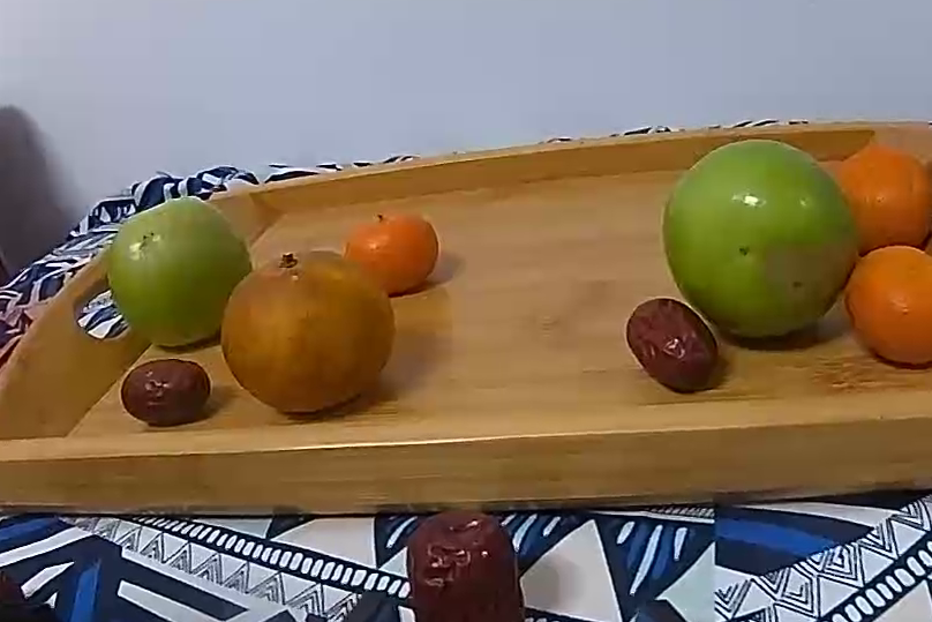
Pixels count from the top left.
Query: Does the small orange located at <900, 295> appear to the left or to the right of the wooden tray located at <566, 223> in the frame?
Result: Right
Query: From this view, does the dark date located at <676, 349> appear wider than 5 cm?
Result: Nope
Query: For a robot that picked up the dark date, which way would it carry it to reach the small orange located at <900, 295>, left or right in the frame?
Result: Right
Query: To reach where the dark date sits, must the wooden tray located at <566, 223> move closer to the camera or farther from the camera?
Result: Closer
